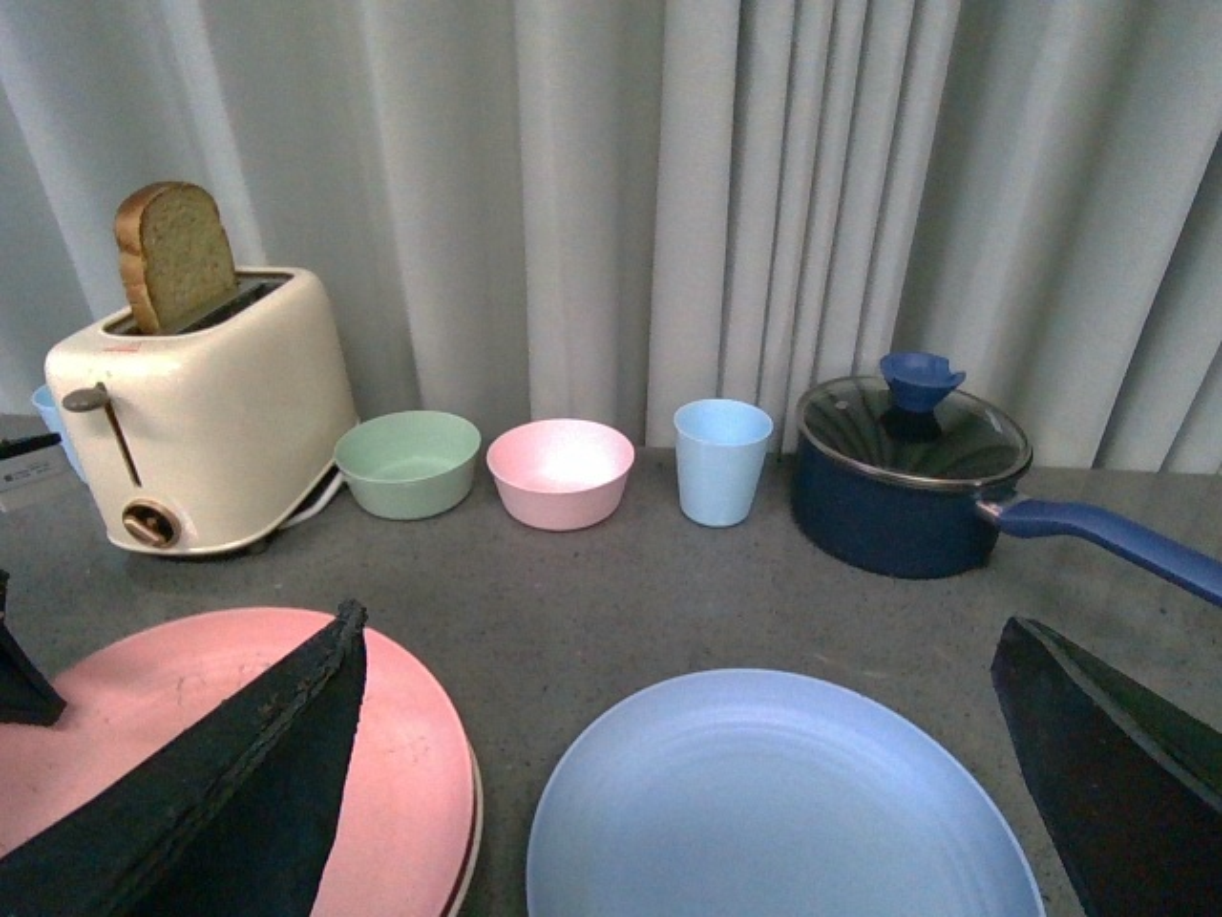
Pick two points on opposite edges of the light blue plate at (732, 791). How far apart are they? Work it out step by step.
Real size: about 21.0 cm
Edge pixels: (545, 793), (984, 793)
Size in the image = 984 - 545 = 439 px
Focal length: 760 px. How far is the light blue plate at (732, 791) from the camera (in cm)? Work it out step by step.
Distance = focal length * real size / size in the image = 760 * 21.0 / 439 = 36.4 cm
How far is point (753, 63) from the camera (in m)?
0.534
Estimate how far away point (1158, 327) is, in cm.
62.8
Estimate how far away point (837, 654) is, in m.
0.483
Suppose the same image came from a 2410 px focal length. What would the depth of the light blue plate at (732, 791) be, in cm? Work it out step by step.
Distance = focal length * real size / size in the image = 2410 * 21.0 / 439 = 115.3 cm
